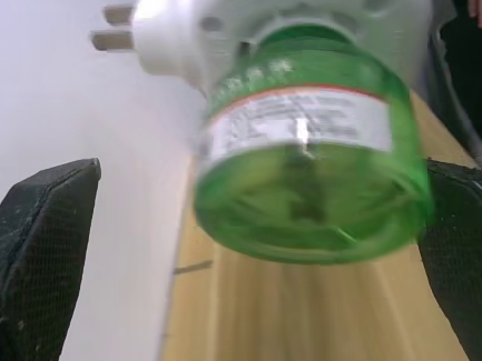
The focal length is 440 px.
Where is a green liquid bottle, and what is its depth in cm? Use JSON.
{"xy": [276, 116], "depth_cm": 7.2}
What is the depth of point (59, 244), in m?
0.075
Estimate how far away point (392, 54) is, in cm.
9.5
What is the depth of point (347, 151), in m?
0.068
